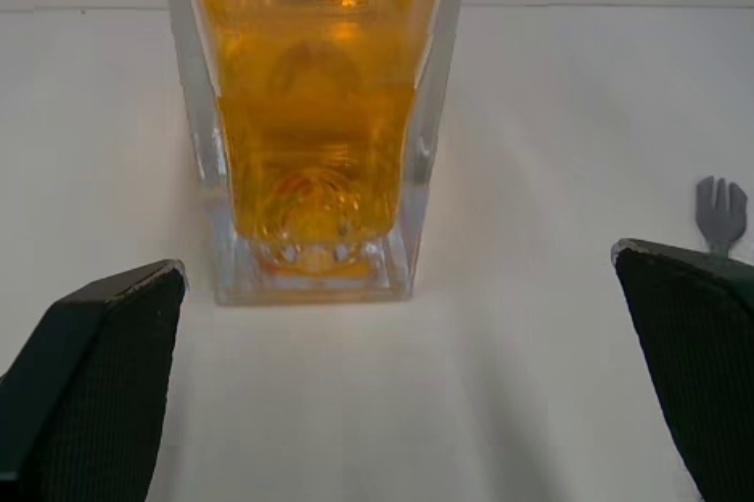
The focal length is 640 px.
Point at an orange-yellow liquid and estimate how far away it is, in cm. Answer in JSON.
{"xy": [315, 36], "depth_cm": 13.1}
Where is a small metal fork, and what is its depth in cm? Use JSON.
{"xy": [719, 198], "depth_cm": 20.0}
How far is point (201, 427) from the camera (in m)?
0.139
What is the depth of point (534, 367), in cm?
15.4
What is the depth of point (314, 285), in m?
0.168
